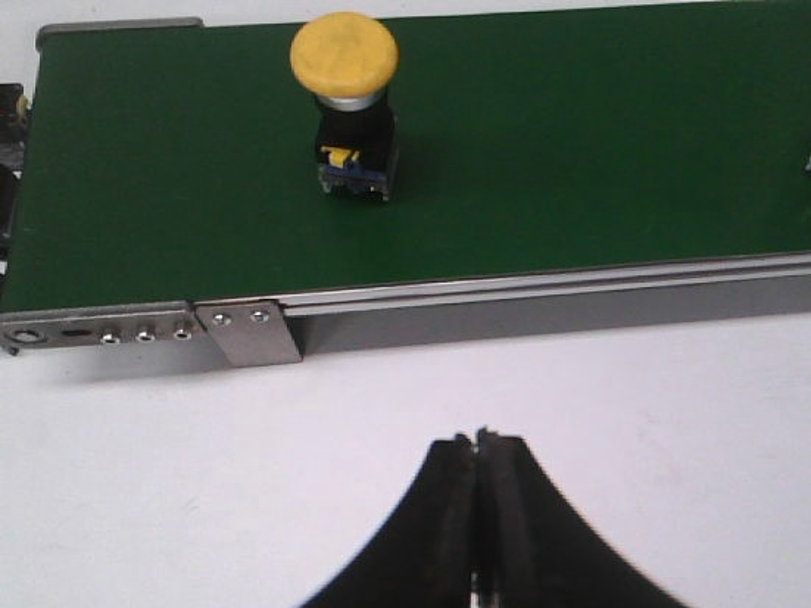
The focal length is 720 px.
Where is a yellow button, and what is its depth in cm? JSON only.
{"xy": [345, 55], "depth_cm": 26.6}
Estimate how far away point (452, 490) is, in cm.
10.2
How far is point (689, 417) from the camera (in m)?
0.362
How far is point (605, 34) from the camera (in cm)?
37.4
